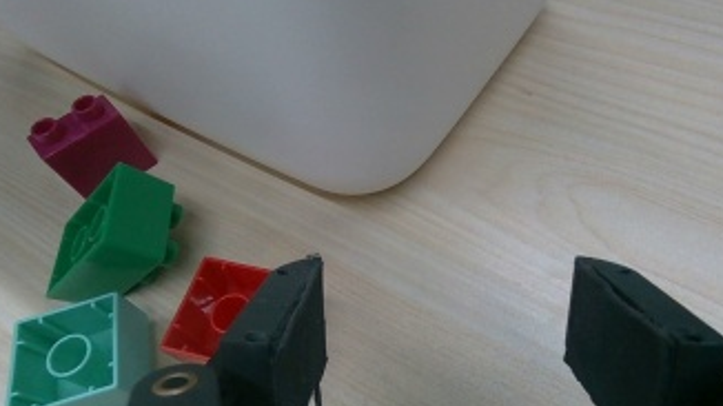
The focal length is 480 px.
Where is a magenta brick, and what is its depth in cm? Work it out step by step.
Pixel: (83, 143)
Opposite edges: (58, 172), (124, 120)
Apparent size = sqrt((124 - 58)^2 + (172 - 120)^2) = 84 px
Real size ≈ 3.1 cm
Distance = focal length * real size / apparent size = 480 * 3.1 / 84 = 17.7 cm
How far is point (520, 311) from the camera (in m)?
0.161
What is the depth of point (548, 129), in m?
0.200
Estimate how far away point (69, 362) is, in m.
0.145
